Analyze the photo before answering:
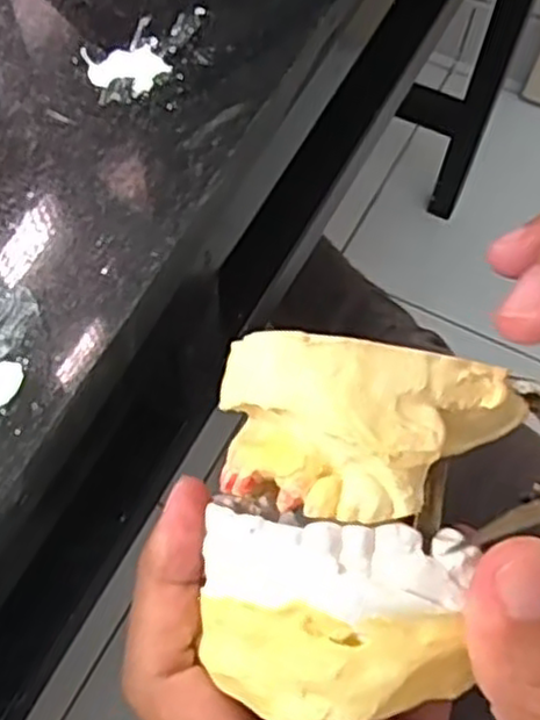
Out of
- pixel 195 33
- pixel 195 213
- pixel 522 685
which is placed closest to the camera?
pixel 522 685

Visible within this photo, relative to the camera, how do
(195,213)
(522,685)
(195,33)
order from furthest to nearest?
(195,33), (195,213), (522,685)

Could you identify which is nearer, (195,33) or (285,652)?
(285,652)

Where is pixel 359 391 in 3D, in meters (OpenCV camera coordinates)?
(0.017, 0.006, 0.158)

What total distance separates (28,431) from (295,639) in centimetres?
9.4

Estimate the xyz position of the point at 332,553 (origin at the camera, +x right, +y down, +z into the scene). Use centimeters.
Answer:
(1.2, 3.7, 15.3)

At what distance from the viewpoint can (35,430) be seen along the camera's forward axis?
20.5cm

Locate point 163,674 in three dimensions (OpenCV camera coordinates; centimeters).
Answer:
(-2.3, 6.6, 16.4)

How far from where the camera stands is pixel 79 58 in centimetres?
26.0

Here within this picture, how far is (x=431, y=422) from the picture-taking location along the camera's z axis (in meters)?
0.16

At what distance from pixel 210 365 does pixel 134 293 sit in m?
0.12

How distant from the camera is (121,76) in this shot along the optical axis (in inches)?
10.16

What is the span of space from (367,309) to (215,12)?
0.56 meters

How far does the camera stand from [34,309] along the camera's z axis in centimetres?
22.0

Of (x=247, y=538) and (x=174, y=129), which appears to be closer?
(x=247, y=538)

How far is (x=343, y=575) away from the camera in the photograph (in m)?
0.15

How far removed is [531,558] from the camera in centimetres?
14.4

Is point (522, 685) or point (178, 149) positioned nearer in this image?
point (522, 685)

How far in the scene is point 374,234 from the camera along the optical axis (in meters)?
1.43

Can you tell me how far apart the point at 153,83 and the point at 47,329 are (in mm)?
92

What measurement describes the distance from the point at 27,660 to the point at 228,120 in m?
0.21

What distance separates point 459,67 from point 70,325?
1182mm

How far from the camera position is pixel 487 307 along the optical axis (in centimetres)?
147.1
